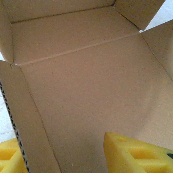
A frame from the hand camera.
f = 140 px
- hand-frame displacement to the paper box near x=94, y=90: Right: 2 centimeters / up: 0 centimeters / forward: 6 centimeters
